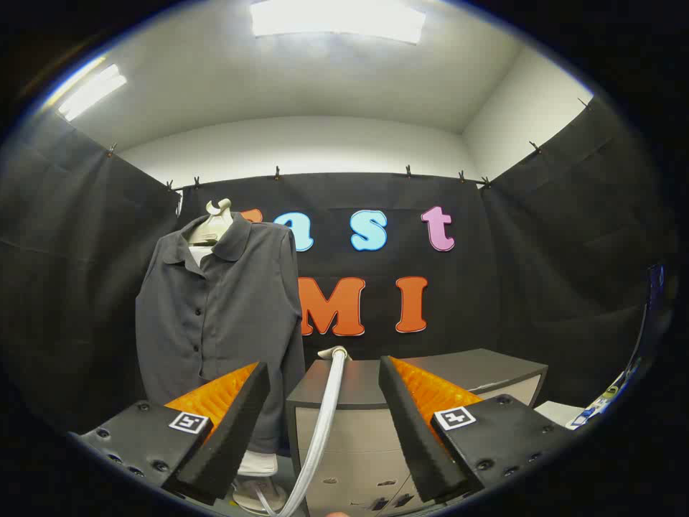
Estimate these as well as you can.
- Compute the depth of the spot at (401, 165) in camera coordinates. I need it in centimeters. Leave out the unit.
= 200.2
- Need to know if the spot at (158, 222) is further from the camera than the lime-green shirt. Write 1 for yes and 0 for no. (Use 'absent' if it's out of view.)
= absent
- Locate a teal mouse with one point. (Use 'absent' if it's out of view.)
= absent
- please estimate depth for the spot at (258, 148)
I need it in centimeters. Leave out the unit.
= 192.1
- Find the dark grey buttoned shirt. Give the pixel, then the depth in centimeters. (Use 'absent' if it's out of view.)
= (217, 316), 46.5 centimetres
